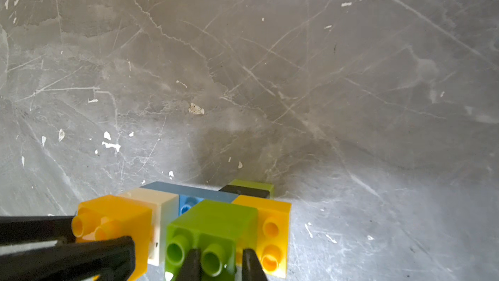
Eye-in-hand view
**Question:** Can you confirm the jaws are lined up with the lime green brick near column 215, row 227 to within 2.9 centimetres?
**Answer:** yes

